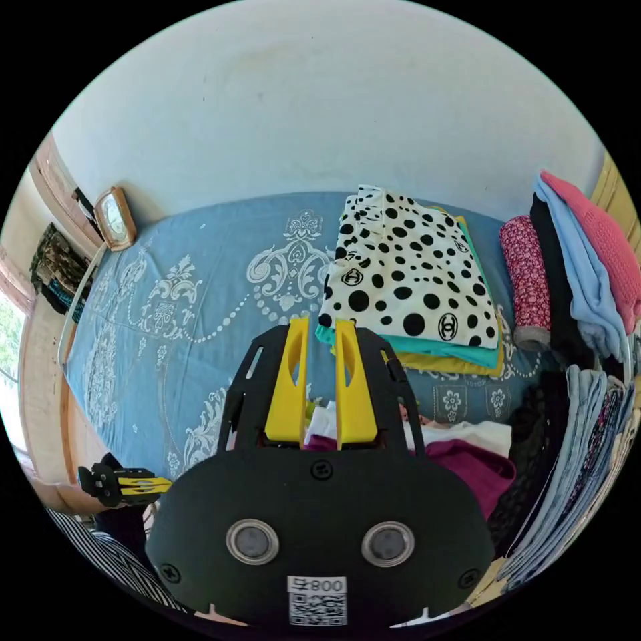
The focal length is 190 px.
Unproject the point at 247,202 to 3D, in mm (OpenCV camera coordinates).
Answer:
(-223, -377, 480)

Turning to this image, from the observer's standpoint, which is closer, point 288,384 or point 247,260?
point 288,384

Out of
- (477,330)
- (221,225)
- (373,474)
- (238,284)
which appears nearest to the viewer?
(373,474)

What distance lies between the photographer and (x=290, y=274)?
0.357m

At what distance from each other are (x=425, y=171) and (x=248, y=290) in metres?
0.537

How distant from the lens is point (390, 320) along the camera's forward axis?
21.3 centimetres

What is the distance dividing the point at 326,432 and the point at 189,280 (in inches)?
17.86

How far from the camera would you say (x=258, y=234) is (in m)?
0.414

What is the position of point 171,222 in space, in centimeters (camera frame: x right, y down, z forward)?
(-58.4, -40.2, 53.0)

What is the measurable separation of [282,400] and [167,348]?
16.30 inches

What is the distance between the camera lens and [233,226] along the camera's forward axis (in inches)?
17.40

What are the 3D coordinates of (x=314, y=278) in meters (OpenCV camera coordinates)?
(-0.009, -0.088, 0.347)

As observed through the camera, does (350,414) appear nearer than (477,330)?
Yes

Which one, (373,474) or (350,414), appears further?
(350,414)

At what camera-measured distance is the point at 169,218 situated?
550mm

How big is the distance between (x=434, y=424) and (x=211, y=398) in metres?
0.348

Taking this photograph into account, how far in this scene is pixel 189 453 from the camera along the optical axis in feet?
0.791

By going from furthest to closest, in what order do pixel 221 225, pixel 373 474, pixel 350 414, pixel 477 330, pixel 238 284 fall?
1. pixel 221 225
2. pixel 238 284
3. pixel 477 330
4. pixel 350 414
5. pixel 373 474

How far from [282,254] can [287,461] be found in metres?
0.392

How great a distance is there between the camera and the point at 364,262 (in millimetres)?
255

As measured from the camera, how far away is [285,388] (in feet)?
0.243

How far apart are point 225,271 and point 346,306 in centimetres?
30.7

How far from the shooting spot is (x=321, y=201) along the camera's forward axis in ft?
1.445
